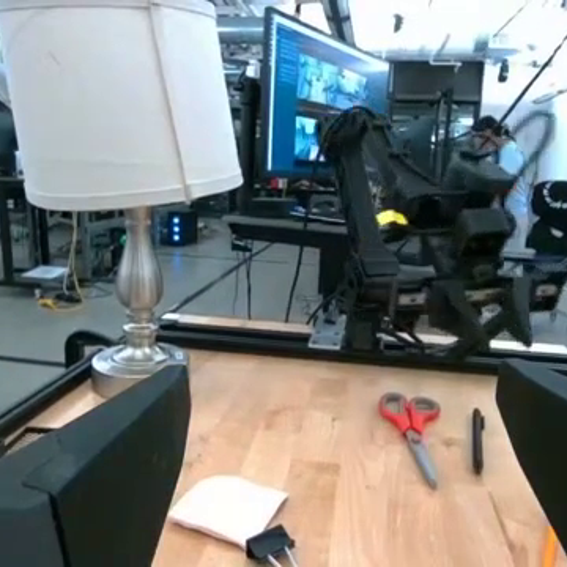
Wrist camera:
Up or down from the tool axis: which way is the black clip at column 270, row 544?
down
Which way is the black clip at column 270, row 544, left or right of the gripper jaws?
left
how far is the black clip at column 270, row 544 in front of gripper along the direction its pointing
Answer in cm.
19.4
